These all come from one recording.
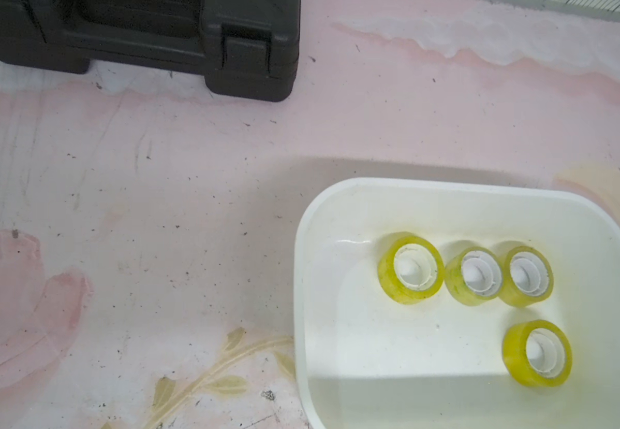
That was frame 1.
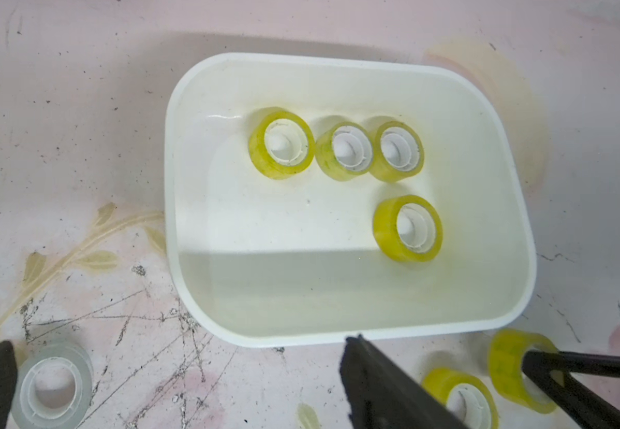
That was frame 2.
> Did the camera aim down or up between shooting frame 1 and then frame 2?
Down
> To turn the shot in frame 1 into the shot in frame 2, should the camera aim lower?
Yes
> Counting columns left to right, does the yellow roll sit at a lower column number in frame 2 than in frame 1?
Yes
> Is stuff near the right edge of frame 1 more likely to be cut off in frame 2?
No
